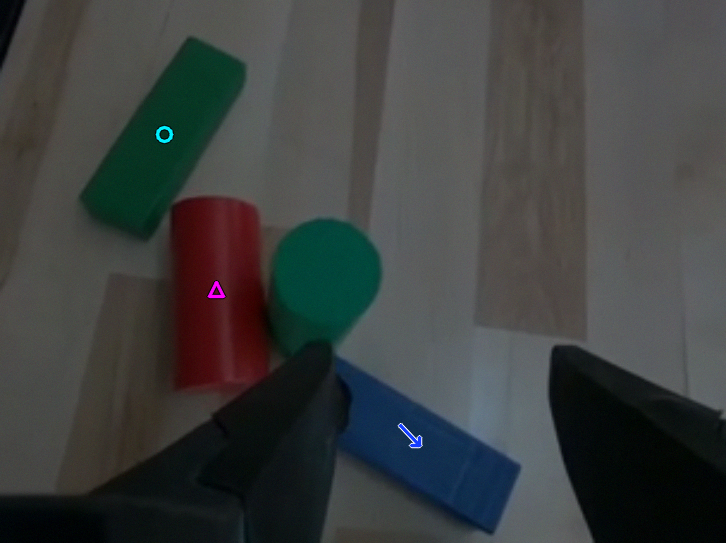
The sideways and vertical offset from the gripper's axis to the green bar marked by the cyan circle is 3.5 inches left and 0.9 inches up.
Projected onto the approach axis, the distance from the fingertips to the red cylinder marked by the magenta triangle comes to 3.0 inches.
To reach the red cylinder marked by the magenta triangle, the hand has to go left.
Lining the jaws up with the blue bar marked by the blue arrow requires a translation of 0.1 inches left and 2.7 inches down.
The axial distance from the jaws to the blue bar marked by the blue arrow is 2.7 inches.
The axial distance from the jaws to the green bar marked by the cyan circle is 4.7 inches.
